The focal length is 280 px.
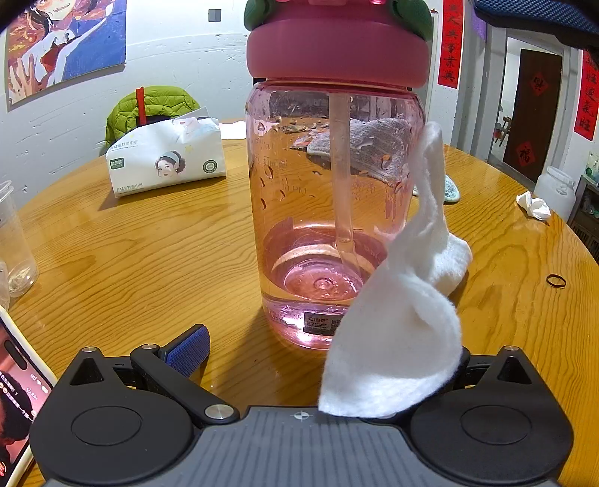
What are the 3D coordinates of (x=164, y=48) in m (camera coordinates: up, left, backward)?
(1.163, 0.763, -1.040)

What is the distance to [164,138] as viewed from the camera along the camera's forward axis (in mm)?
290

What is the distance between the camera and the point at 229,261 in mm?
208

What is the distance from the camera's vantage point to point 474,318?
16.5cm

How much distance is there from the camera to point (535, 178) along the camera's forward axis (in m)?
2.68

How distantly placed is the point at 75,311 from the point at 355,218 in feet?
0.69

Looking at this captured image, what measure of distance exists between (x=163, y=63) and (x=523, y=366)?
173.6cm

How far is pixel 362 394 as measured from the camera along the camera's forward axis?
0.204ft

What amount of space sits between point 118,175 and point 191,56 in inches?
57.36

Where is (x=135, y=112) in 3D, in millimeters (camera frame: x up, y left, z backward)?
(718, 809, -1019)

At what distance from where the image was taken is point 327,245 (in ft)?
0.32

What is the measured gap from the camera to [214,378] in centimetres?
13.2

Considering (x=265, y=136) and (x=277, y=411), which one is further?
(x=265, y=136)

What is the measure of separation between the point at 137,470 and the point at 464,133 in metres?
3.66

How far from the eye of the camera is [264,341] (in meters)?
0.15

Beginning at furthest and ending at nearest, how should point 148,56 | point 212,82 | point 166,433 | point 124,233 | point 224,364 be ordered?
point 212,82 → point 148,56 → point 124,233 → point 224,364 → point 166,433

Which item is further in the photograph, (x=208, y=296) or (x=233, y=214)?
(x=233, y=214)

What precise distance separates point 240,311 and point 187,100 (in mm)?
1431

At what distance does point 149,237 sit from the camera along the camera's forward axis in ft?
0.77

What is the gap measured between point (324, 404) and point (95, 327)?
173 millimetres

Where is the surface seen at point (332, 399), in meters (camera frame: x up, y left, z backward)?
(-0.034, -0.007, -0.062)

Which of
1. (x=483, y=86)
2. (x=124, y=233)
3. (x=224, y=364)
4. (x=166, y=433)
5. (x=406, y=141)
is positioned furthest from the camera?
(x=483, y=86)

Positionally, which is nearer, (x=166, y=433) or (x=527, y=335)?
(x=166, y=433)
